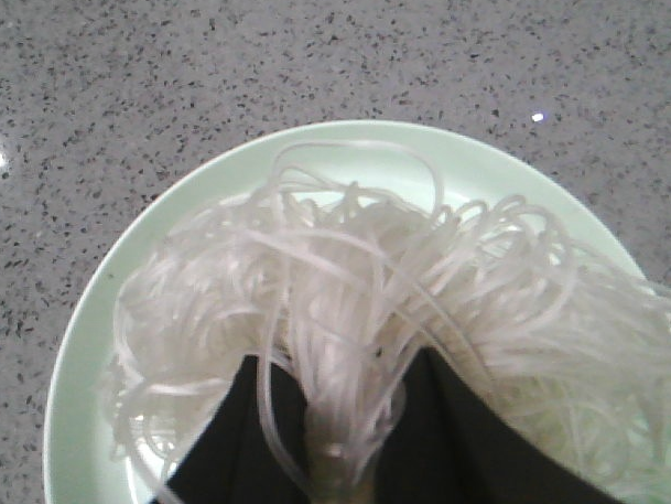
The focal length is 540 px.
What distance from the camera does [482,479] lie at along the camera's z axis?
2.72 inches

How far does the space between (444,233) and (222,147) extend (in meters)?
0.110

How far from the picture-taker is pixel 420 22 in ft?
0.753

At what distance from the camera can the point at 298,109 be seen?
0.213m

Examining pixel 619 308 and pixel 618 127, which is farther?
pixel 618 127

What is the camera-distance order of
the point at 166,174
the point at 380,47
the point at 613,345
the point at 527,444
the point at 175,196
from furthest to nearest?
the point at 380,47, the point at 166,174, the point at 175,196, the point at 613,345, the point at 527,444

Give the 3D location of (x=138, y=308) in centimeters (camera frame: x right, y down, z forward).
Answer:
(-5.4, 1.5, 14.8)

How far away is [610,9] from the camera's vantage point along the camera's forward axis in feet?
0.772

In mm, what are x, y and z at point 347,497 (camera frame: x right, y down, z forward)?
(2, 45, 100)

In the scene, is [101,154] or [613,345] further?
[101,154]

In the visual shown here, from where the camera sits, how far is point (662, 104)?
0.219m

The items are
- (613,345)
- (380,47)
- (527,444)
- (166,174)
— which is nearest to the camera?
(527,444)

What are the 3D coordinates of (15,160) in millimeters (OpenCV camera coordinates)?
(-118, -34, 201)

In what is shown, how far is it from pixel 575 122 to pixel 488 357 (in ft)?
0.426

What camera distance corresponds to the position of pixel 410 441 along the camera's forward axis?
0.085 metres

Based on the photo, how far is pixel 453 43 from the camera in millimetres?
226

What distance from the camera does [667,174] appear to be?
20.7cm

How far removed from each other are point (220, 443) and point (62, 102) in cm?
18.0

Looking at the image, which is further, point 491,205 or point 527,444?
point 491,205

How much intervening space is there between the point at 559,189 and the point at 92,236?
0.161 m

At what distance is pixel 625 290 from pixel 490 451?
0.370 feet

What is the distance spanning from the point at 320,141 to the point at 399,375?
107 millimetres

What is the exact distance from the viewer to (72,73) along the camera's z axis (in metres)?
0.215
